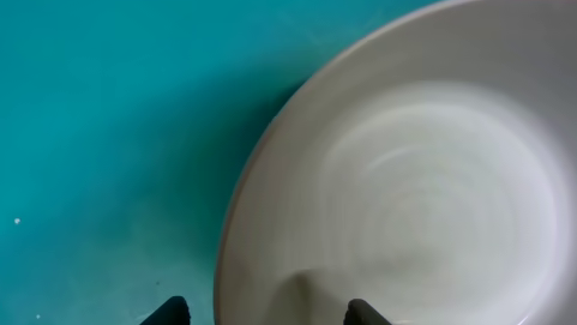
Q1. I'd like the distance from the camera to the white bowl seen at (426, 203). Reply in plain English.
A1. Approximately 12.1 centimeters.

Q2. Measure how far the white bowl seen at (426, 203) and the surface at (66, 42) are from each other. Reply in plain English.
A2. Just about 12.2 centimeters.

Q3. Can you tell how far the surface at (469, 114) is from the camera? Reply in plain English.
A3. The camera is 11.7 centimeters from the surface at (469, 114).

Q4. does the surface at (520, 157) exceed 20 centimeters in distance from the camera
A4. nope

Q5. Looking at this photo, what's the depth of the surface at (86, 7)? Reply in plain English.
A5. 11.7 centimeters, roughly.

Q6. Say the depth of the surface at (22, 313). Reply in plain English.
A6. It's roughly 12.4 centimeters from the lens.

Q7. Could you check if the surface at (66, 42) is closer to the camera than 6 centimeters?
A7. nope

